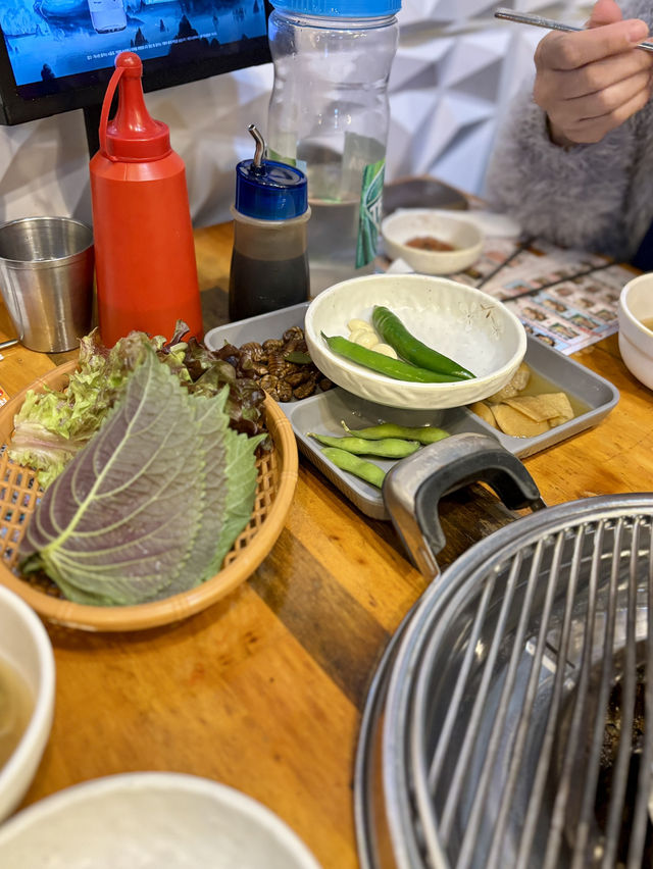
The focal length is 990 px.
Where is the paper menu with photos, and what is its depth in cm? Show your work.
Location: (553, 289)
Edge pixels: (478, 262), (616, 313)
Size in the image = sqrt((616 - 478)^2 + (313 - 262)^2) = 147 px
Physical size ≈ 12.2 cm
Depth = focal length * physical size / size in the image = 990 * 12.2 / 147 = 82.2 cm
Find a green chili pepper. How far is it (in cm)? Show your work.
Location: (386, 363)
Edge pixels: (322, 337), (457, 382)
Size in the image = sqrt((457 - 322)^2 + (382 - 337)^2) = 142 px
Physical size ≈ 8.9 cm
Depth = focal length * physical size / size in the image = 990 * 8.9 / 142 = 62.0 cm
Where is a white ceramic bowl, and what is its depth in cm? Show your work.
Location: (429, 323)
Edge pixels: (306, 323), (524, 350)
Size in the image = sqrt((524 - 306)^2 + (350 - 323)^2) = 220 px
Physical size ≈ 14.6 cm
Depth = focal length * physical size / size in the image = 990 * 14.6 / 220 = 65.7 cm
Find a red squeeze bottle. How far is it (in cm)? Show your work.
Location: (141, 218)
Edge pixels: (124, 51), (153, 335)
Size in the image = sqrt((153 - 124)^2 + (335 - 51)^2) = 285 px
Physical size ≈ 17.4 cm
Depth = focal length * physical size / size in the image = 990 * 17.4 / 285 = 60.4 cm
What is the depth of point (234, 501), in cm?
52.9
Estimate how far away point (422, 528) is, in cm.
52.6
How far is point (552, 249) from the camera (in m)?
0.881
